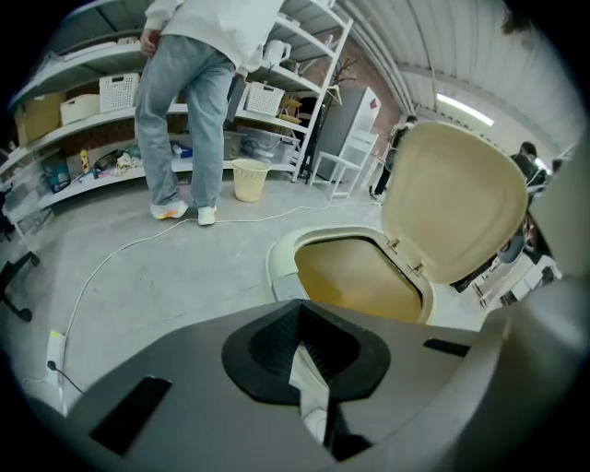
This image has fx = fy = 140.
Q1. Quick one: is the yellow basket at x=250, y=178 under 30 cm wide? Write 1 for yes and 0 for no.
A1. 1

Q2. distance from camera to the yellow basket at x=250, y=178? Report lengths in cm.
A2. 86.6 cm

